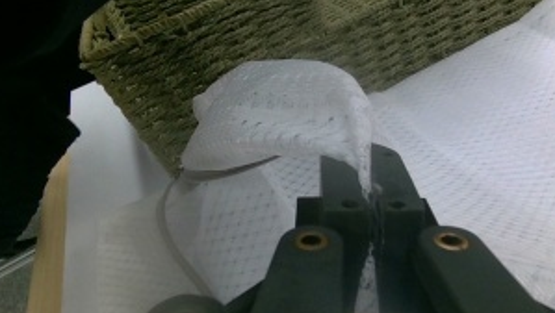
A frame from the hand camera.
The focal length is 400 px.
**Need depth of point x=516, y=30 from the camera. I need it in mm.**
325 mm

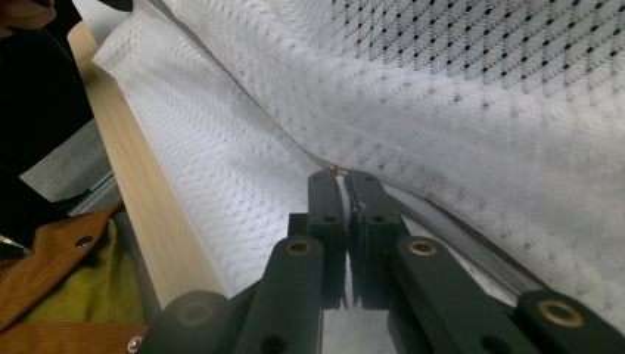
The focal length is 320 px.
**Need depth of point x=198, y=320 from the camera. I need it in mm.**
52 mm

